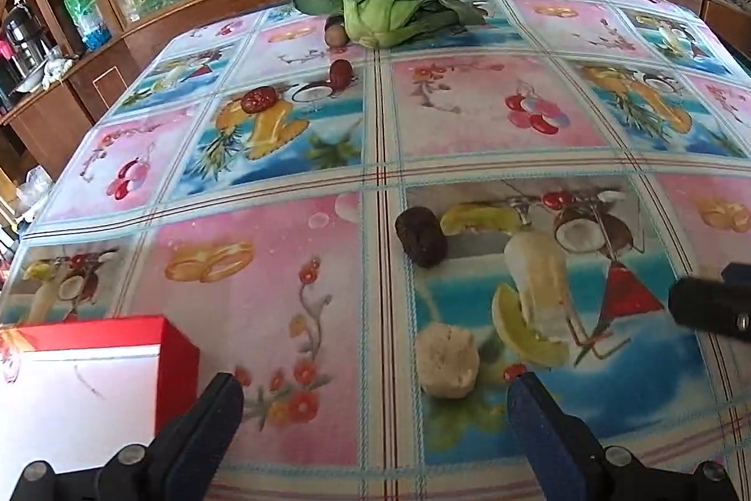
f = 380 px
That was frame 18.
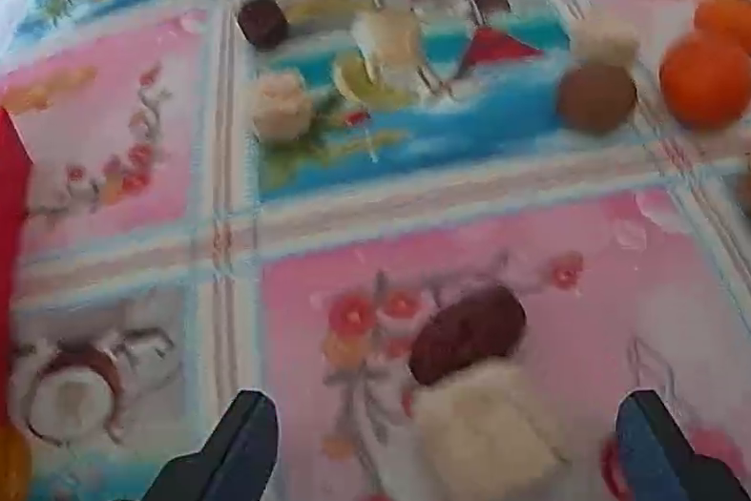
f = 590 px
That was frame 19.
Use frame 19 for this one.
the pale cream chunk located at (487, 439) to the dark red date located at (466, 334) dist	2.5cm
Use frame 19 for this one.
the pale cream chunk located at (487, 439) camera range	11.9cm
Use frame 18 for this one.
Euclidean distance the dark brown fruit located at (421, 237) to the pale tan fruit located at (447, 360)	5.2cm
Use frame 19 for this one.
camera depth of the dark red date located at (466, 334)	13.2cm
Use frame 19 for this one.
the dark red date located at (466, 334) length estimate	2.9cm
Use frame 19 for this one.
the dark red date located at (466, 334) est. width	1.5cm
